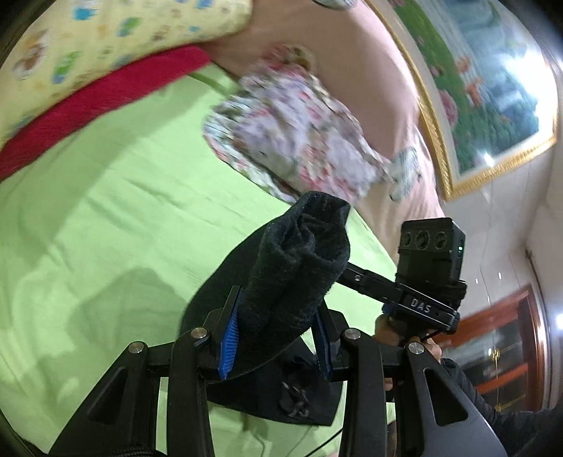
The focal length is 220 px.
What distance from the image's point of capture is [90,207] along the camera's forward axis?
0.165m

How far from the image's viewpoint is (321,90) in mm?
408

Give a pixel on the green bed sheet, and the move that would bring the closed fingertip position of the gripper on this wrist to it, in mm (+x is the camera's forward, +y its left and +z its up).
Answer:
(106, 218), offset (49, 180, 55)

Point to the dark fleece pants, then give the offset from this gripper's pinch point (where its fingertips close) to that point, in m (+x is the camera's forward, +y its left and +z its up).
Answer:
(296, 260), offset (-0.042, -0.008, 0.025)

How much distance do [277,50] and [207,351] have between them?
0.532m

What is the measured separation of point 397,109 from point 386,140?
0.097 metres

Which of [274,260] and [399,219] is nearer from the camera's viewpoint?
[274,260]

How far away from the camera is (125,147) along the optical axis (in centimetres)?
21.2

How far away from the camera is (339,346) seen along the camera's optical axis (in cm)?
7.3

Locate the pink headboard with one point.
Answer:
(369,70)

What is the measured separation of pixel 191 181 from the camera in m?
0.295

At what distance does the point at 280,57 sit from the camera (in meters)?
0.364

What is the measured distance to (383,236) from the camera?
2.754 ft

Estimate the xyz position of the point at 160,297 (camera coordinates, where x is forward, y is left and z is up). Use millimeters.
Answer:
(206, 125, -65)

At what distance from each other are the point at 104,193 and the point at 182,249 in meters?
0.120

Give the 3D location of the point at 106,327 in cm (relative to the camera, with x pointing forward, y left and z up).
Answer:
(14.4, 15.9, -8.4)

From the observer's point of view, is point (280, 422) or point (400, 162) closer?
point (280, 422)

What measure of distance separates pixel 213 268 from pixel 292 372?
0.674 ft

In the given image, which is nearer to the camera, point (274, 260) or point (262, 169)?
point (274, 260)

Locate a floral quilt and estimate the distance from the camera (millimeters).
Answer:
(299, 130), 422 millimeters

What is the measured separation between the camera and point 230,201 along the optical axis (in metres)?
0.347
